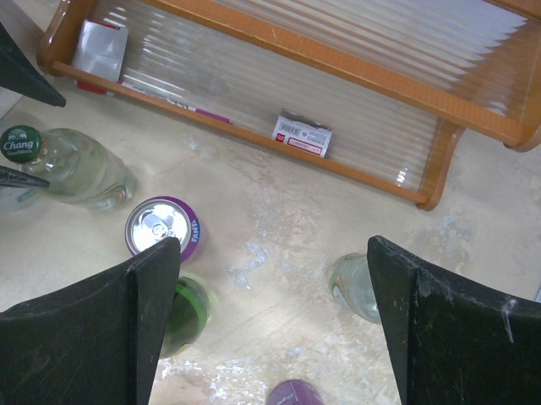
**Which one is farther, camera-wise: the spot at pixel 186,333 or the spot at pixel 139,13? Tell me briefly.**
The spot at pixel 139,13 is more distant.

**Estimate how far from the lens the spot at pixel 238,323 is. A rough figure will do. Tell me briefly.**
Approximately 392 millimetres.

**Camera distance of the spot at pixel 492,186? A rough figure will do. Tell me briefly.**
Roughly 450 millimetres.

